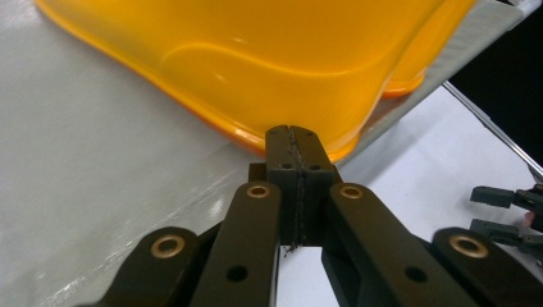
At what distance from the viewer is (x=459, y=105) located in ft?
1.439

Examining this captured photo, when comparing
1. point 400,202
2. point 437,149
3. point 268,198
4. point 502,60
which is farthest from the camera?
point 502,60

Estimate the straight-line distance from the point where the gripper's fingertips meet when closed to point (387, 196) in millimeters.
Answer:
283

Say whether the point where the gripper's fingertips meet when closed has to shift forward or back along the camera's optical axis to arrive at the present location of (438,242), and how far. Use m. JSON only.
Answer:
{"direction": "back", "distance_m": 0.048}

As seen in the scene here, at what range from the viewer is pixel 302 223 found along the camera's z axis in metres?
0.088

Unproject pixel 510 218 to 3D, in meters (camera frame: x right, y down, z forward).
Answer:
(0.317, 0.085, 0.366)

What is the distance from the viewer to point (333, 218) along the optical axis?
0.075 metres

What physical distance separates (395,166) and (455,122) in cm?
14.6

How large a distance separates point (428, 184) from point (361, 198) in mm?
345

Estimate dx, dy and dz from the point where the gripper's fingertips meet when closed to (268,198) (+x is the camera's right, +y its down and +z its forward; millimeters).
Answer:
(-6, 17, -33)

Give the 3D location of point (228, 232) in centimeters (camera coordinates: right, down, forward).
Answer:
(-1.0, 1.7, 6.2)

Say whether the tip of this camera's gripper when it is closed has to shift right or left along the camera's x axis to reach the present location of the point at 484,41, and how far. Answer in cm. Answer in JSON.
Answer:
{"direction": "right", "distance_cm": 14.9}

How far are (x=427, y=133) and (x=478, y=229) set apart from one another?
0.147m

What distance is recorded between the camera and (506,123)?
108.6 cm

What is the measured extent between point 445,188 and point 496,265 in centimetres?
36.9

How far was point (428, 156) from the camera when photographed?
0.385 metres

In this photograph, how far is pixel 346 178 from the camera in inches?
13.52

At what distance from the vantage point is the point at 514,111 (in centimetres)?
104.1

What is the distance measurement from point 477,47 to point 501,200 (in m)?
0.231

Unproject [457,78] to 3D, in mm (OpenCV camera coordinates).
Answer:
(771, -312, 1142)

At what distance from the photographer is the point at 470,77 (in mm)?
1099

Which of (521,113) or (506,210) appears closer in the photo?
(506,210)

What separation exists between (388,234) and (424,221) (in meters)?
0.334

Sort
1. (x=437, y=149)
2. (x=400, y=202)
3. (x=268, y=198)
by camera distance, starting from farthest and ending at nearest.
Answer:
(x=437, y=149)
(x=400, y=202)
(x=268, y=198)

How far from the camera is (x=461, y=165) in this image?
391mm

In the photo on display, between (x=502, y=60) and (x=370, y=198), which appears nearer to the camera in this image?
(x=370, y=198)

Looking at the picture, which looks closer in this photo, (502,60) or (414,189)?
(414,189)
